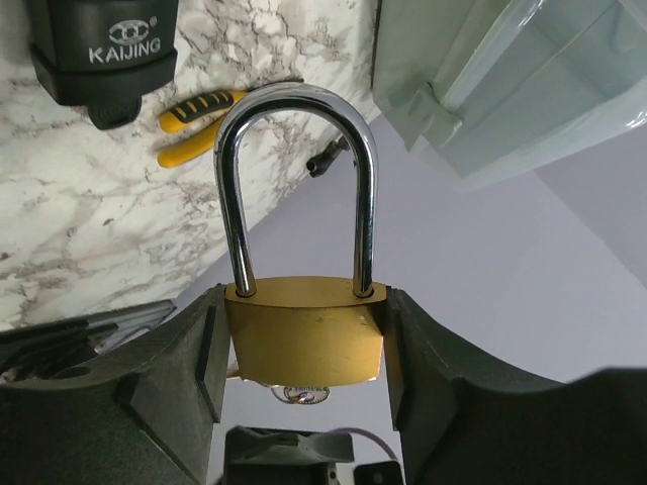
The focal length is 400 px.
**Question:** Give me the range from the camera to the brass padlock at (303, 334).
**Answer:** About 13.1 cm from the camera.

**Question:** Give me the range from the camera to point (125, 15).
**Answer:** About 15.0 cm from the camera.

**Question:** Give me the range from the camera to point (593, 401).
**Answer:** About 3.6 cm from the camera.

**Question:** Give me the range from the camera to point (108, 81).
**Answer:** About 16.6 cm from the camera.

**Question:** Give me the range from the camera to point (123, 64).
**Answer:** About 16.7 cm from the camera.

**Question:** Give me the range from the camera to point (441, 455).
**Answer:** About 7.3 cm from the camera.

